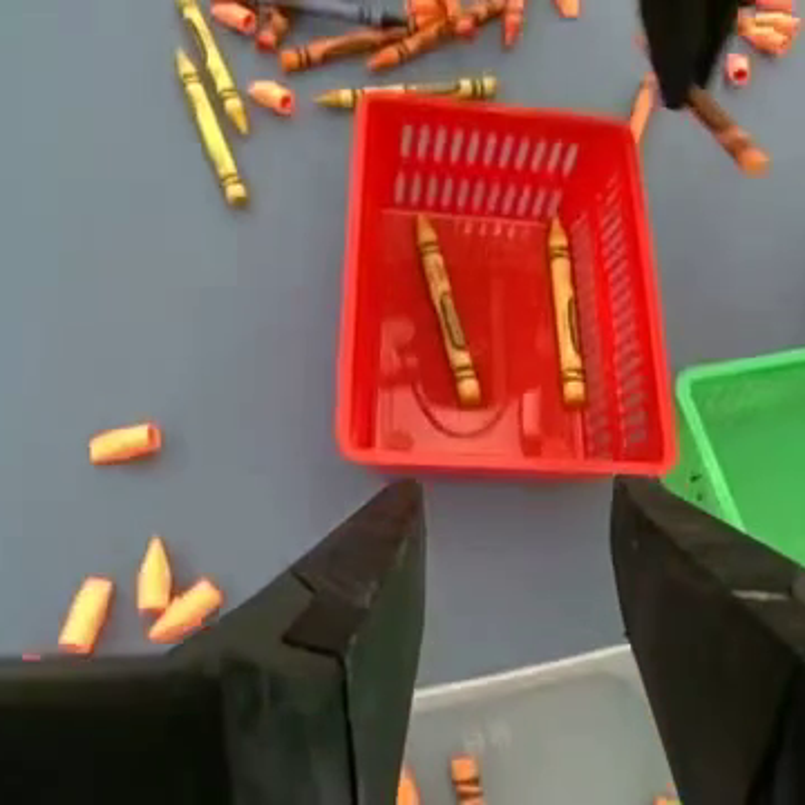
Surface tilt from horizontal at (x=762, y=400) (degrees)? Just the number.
79
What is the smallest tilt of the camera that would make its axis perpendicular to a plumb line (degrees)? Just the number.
66
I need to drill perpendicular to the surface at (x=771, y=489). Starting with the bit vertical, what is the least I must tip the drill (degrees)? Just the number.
1
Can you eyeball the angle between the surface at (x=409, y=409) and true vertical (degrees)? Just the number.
89
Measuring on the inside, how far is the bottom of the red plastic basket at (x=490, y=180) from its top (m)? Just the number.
0.054
